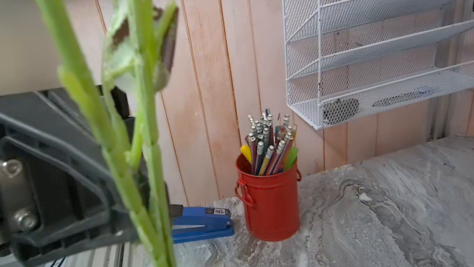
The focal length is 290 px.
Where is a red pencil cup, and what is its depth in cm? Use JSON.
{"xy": [268, 193], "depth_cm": 42.6}
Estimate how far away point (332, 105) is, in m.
0.484
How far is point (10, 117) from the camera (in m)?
0.101
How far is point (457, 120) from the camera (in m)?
0.627
